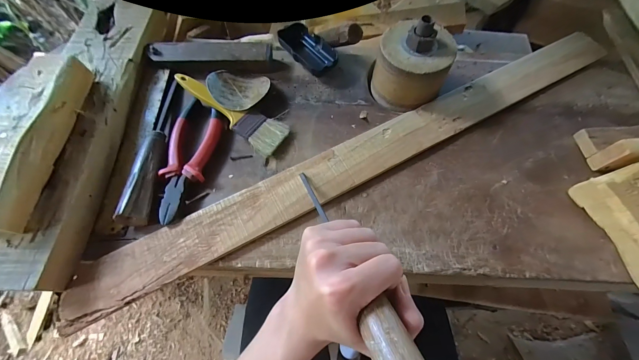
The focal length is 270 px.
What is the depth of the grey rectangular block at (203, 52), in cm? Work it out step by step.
Edge pixels: (147, 51), (272, 51)
Real size ≈ 19.3 cm
Size in the image = 272 − 147 = 125 px
Depth = focal length × real size / size in the image = 270 × 19.3 / 125 = 41.7 cm
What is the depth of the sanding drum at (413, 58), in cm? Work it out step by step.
Edge pixels: (412, 19), (412, 110)
Real size ≈ 12.7 cm
Size in the image = 110 − 19 = 91 px
Depth = focal length × real size / size in the image = 270 × 12.7 / 91 = 37.7 cm
